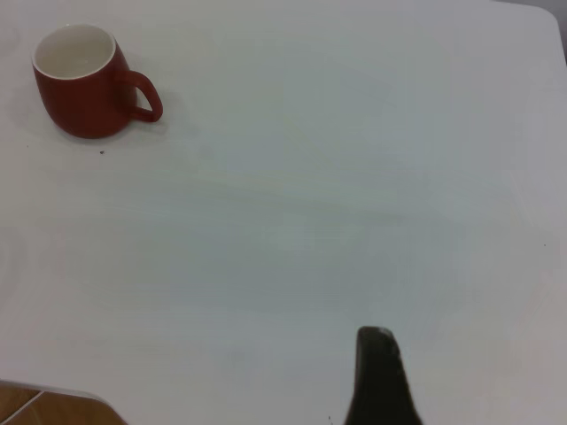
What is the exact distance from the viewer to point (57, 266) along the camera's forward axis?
51.0cm

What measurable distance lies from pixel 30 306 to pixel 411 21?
1.808 feet

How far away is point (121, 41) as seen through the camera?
2.184 feet

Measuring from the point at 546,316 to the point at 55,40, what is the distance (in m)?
0.533

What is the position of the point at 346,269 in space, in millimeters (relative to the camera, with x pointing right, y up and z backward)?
(65, -50, -511)

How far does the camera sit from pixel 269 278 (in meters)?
0.506

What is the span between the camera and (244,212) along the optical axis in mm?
543

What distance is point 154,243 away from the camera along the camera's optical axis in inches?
20.59

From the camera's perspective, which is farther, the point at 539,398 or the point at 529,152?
the point at 529,152

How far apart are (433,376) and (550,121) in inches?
13.14

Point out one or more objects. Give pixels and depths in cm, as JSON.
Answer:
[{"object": "red cup", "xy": [80, 88], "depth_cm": 51.4}]

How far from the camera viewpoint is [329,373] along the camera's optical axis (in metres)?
0.461

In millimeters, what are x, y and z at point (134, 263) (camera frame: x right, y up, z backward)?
(-137, -44, -512)

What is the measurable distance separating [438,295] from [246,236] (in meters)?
0.189

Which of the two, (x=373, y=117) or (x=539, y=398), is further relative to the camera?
(x=373, y=117)

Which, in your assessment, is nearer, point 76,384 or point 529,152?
point 76,384

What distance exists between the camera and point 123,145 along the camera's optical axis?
0.584 meters

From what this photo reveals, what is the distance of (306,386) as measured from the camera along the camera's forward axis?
1.493ft
